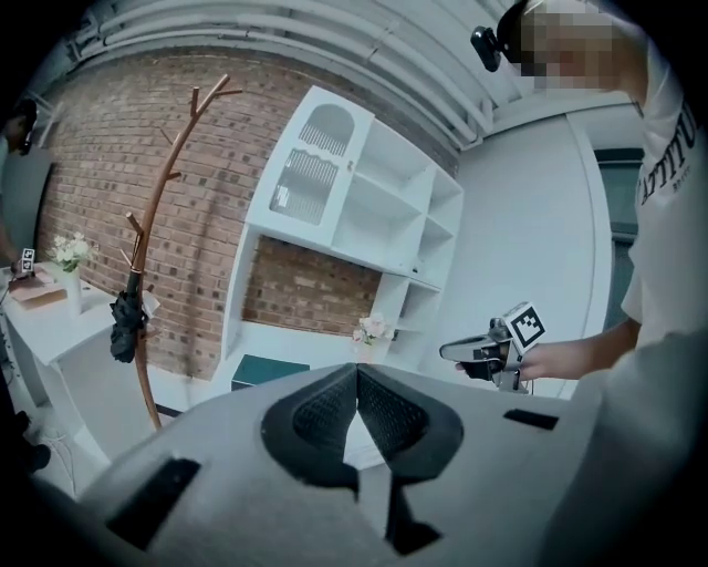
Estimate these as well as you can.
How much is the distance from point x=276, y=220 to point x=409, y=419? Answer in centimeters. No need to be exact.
58

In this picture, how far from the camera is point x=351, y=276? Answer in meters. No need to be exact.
0.99

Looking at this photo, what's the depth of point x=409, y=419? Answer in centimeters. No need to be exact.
6

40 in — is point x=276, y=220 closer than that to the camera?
yes

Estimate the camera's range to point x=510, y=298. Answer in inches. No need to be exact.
30

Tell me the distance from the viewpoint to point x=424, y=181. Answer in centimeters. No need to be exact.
79

